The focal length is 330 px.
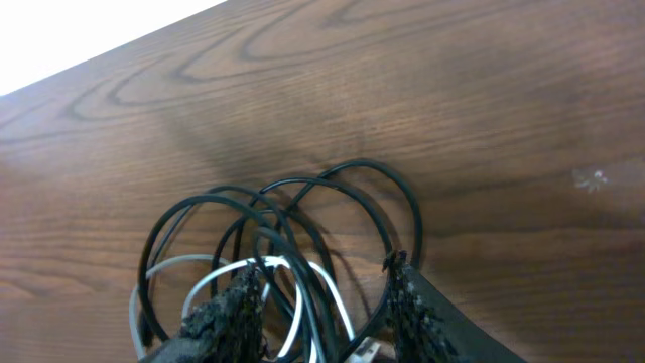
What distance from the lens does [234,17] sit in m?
0.391

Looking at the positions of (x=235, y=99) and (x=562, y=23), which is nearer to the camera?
(x=562, y=23)

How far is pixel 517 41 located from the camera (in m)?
0.236

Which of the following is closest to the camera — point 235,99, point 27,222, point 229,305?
point 229,305

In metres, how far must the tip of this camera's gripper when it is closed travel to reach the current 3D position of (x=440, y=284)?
0.125

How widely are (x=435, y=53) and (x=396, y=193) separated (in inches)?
4.76

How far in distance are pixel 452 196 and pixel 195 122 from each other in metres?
0.261

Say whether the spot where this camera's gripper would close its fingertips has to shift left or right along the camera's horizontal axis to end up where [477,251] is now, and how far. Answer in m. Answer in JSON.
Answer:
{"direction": "right", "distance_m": 0.094}

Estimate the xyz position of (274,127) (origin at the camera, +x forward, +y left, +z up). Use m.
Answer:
(0.294, 0.040, 0.047)

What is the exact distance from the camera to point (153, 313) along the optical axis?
263mm

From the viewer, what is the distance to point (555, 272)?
17.4cm

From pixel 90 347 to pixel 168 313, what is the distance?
0.085m

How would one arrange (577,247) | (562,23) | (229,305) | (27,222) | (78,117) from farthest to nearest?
(78,117) > (27,222) > (562,23) > (577,247) > (229,305)

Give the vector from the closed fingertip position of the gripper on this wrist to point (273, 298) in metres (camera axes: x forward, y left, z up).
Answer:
(0.129, 0.031, -0.047)

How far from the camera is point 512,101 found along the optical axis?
0.722ft

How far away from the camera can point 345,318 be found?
0.662ft

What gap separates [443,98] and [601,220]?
4.77 inches

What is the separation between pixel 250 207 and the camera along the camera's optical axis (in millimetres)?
249

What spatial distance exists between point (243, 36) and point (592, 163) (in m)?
0.339

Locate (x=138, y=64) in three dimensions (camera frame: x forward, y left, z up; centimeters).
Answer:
(43.4, 24.2, 15.5)

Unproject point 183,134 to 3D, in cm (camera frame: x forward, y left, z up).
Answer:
(33.9, 14.1, 4.7)

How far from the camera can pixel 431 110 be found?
24.1 cm

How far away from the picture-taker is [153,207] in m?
0.313

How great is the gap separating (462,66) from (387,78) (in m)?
0.056

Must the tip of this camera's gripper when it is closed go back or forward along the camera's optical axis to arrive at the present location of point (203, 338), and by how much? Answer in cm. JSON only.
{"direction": "back", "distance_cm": 3.2}

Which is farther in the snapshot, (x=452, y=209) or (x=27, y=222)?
(x=27, y=222)
